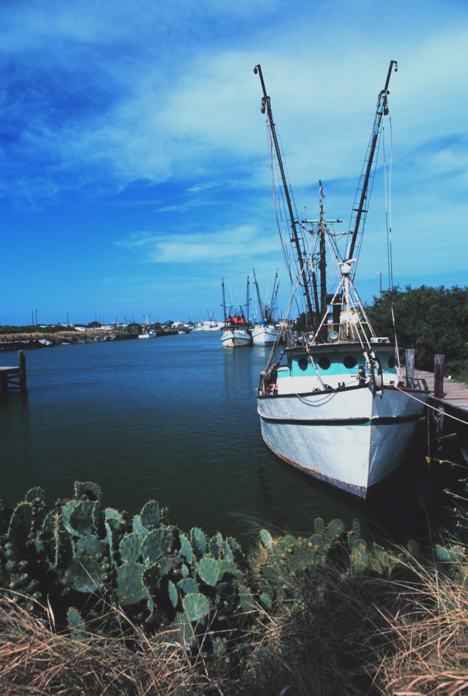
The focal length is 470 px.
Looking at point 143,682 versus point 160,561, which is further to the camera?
point 160,561

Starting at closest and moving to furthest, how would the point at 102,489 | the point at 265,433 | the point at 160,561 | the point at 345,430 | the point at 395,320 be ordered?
1. the point at 160,561
2. the point at 345,430
3. the point at 102,489
4. the point at 265,433
5. the point at 395,320

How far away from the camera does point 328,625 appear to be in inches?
167

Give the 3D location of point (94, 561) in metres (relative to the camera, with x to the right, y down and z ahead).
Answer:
(-1.46, 2.24, 4.88)

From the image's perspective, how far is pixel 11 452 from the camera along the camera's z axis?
1961 cm

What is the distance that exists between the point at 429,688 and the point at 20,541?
429cm

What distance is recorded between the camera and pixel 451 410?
15156 millimetres

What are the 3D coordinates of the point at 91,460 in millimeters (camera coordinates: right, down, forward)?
(-5454, 4304, 17875)

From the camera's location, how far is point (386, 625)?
13.6 ft

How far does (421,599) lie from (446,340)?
2401cm

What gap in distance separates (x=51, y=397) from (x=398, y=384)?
2823 centimetres

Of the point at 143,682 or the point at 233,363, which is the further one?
the point at 233,363

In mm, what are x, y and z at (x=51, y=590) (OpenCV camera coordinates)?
(-2027, 2691, 5164)

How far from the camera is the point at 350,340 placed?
1412cm

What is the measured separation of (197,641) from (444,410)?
510 inches

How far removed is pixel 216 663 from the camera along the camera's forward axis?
4078mm

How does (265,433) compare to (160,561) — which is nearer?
(160,561)

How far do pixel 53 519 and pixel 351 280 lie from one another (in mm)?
10098

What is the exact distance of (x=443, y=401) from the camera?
14.9m

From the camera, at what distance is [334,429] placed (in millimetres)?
12164

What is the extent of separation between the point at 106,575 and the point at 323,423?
8.39 meters

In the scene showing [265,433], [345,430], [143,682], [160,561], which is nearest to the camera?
[143,682]

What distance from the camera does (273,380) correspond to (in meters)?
18.5
